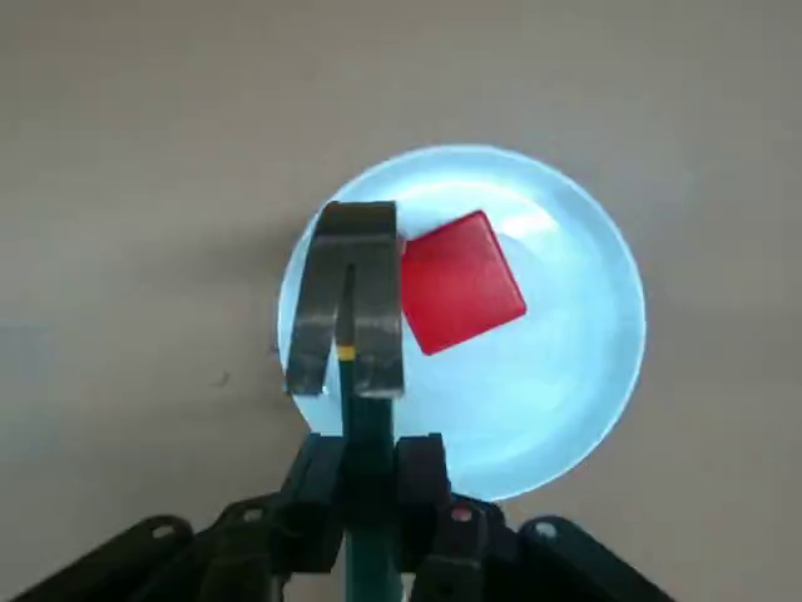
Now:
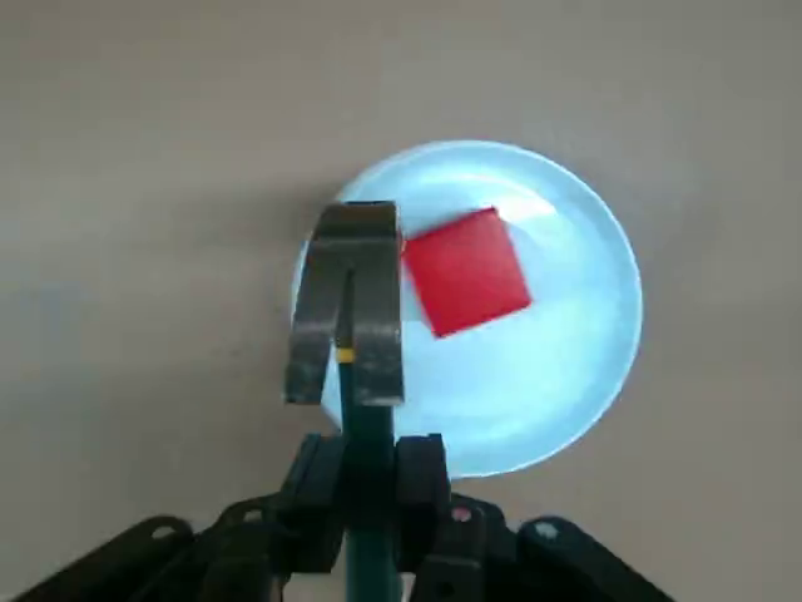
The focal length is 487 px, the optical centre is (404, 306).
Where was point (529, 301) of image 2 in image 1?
[524, 310]
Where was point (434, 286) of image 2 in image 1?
[424, 295]
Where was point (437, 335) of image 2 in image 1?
[431, 349]
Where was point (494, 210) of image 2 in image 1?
[483, 213]
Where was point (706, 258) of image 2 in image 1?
[708, 264]
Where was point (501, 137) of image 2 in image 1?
[492, 143]
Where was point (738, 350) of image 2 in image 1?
[747, 359]
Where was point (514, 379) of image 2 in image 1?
[513, 395]
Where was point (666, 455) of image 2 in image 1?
[677, 474]
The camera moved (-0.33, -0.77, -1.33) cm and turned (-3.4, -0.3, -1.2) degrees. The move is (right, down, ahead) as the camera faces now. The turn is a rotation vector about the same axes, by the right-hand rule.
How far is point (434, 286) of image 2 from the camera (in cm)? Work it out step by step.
Match in image 1: (424, 295)
Lens distortion: small
Without the rotation = (424, 295) rotated by (3.4, 0.3, 1.2) degrees = (427, 266)
Disparity in y = 266 - 286 = -20 px
Pixels from centre = 266 - 306 = -40 px
Depth = (focal length * move down - pixels from centre * move ahead) / disparity = (487 * (-0.77) - (-40) * (-1.33)) / (-20) = (-374.99 - 53.2) / (-20) = -428.19 / (-20) = 21.4 cm
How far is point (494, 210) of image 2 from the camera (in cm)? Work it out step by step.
Match in image 1: (483, 213)
Lens distortion: small
Without the rotation = (483, 213) rotated by (3.4, 0.3, 1.2) degrees = (489, 184)
Disparity in y = 184 - 210 = -26 px
Pixels from centre = 184 - 306 = -122 px
Depth = (focal length * move down - pixels from centre * move ahead) / disparity = (487 * (-0.77) - (-122) * (-1.33)) / (-26) = (-374.99 - 162.26) / (-26) = -537.25 / (-26) = 20.7 cm
